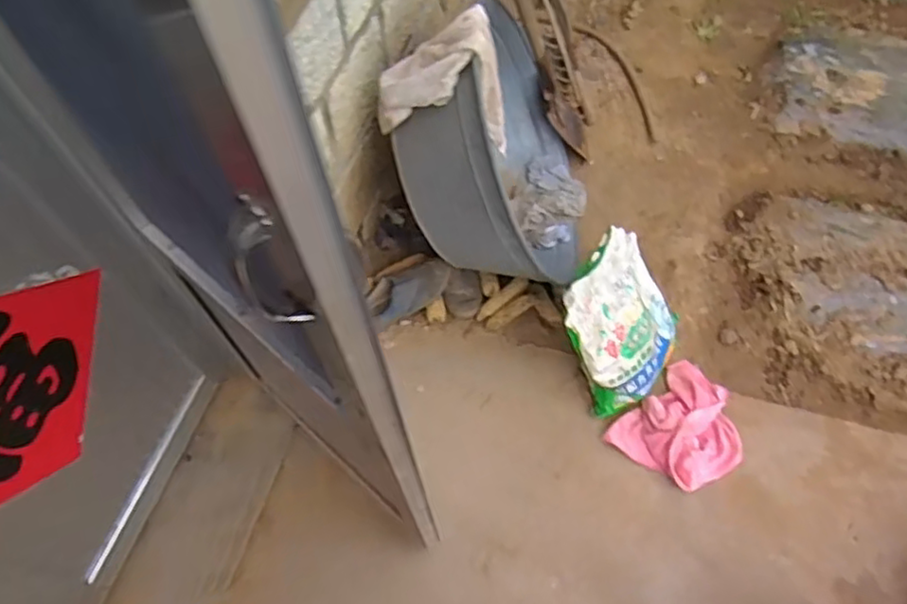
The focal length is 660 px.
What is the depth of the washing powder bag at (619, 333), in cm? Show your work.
Edge pixels: (600, 242), (650, 394)
True size ≈ 33.9 cm
Apparent size = √((650 - 600)² + (394 - 242)²) = 160 px
Depth = focal length × true size / apparent size = 660 × 33.9 / 160 = 139.8 cm
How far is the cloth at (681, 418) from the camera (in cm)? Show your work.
Edge pixels: (724, 387), (645, 467)
True size ≈ 23.8 cm
Apparent size = √((724 - 645)² + (467 - 387)²) = 112 px
Depth = focal length × true size / apparent size = 660 × 23.8 / 112 = 140.2 cm
